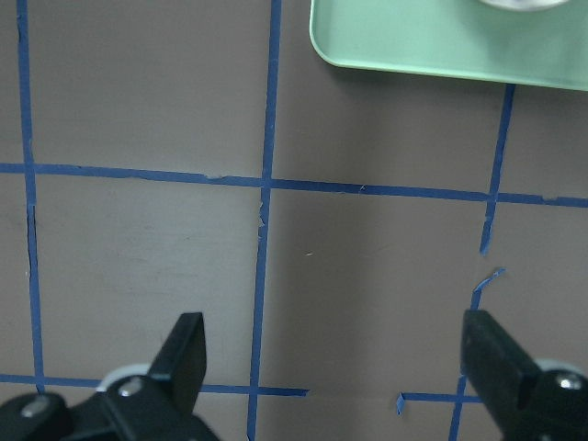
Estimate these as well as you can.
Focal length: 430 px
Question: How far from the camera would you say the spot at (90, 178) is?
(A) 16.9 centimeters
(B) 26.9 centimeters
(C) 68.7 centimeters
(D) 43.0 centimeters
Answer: D

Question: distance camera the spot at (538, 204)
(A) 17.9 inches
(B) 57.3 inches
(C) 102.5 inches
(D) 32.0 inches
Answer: A

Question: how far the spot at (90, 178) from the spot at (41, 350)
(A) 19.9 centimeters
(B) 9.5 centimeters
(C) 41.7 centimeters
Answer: A

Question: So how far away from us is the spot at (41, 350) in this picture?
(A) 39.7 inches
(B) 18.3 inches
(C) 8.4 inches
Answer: B

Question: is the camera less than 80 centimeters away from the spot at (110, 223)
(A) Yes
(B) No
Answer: A

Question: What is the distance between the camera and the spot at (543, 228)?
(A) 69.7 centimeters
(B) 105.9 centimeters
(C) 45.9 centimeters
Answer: C

